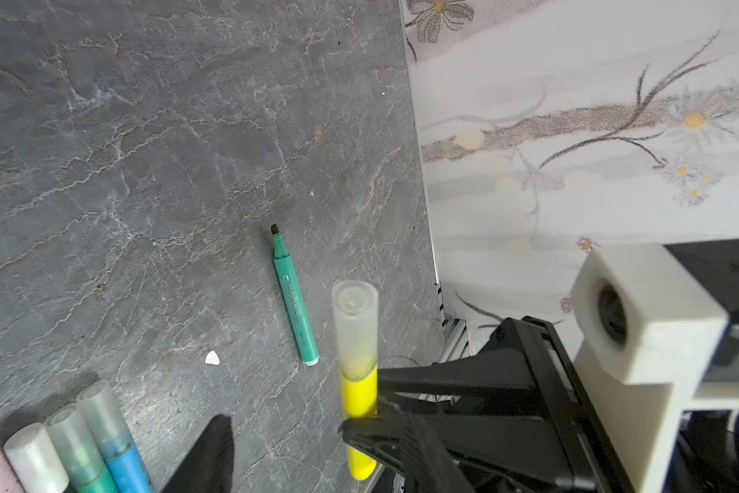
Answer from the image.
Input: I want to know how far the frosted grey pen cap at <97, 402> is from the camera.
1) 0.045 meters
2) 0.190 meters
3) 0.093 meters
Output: 2) 0.190 meters
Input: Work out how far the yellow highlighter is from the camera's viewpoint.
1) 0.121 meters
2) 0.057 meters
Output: 1) 0.121 meters
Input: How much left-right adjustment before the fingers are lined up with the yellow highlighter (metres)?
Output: right 0.012 meters
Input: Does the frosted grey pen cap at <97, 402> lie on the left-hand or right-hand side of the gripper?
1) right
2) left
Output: 2) left
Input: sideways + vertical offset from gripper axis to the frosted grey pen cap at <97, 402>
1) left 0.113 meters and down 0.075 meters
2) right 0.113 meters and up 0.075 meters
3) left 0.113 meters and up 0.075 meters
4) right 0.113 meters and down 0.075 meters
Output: 1) left 0.113 meters and down 0.075 meters
